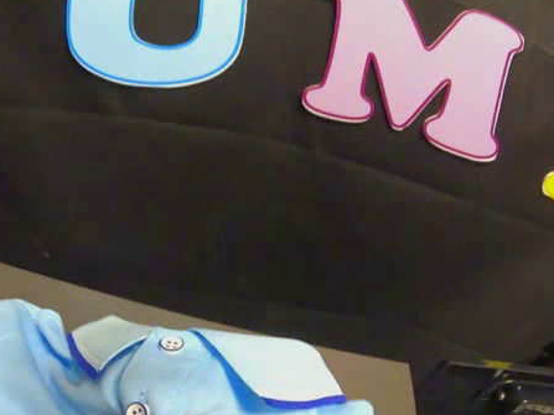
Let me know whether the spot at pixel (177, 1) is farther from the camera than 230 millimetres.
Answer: Yes.
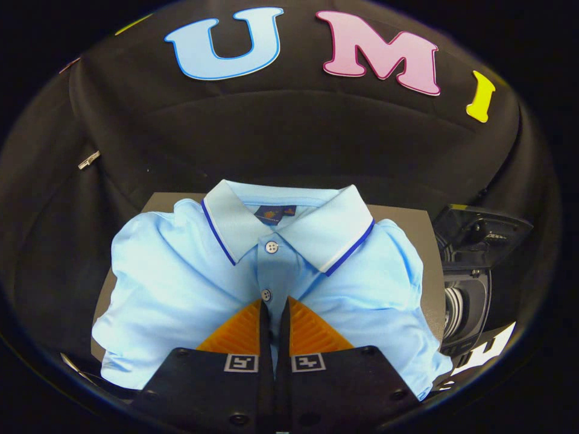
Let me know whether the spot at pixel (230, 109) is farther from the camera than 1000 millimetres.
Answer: No.
